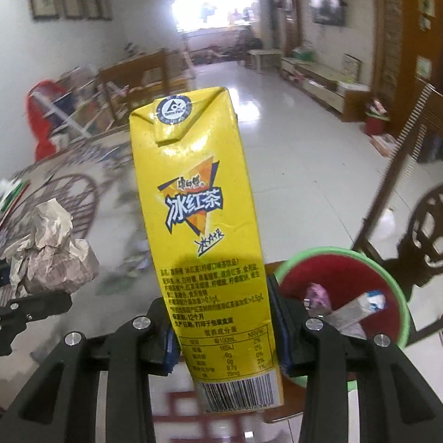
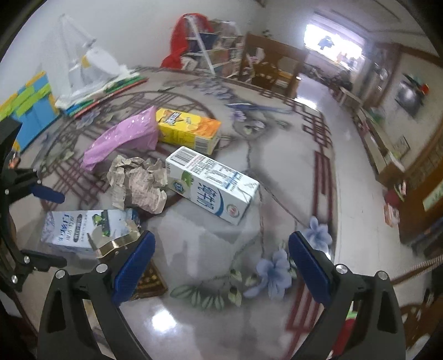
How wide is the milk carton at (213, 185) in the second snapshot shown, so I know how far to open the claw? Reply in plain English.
Side to side, the width of the milk carton at (213, 185) in the second snapshot shown is about 63 millimetres.
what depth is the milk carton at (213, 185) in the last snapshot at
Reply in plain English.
Relative to the camera, the milk carton at (213, 185) in the last snapshot sits at a depth of 183 millimetres.
